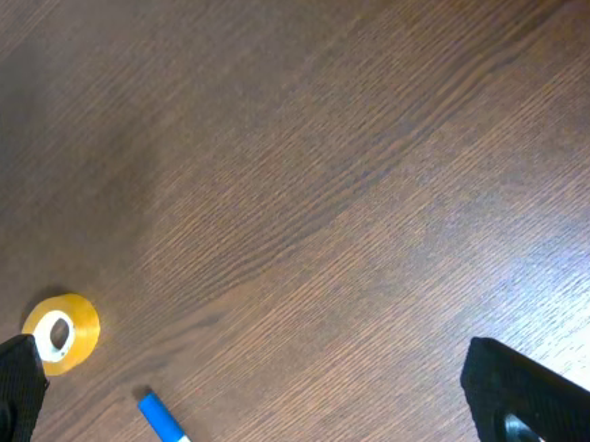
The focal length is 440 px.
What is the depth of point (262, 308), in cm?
31.1
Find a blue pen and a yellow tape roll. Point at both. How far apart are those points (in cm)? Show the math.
Blue pen: pixel (153, 408), depth ≈ 31.1 cm
Yellow tape roll: pixel (68, 307), depth ≈ 32.1 cm
Gap across the image ≈ 9.5 cm
Depth gap = 32.1 - 31.1 = 1.0 cm
Total distance = √(gap across the image² + depth gap²) = √(9.5² + 1.0²) = 9.6 cm
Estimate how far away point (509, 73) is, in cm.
29.0
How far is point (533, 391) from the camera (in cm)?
7.3
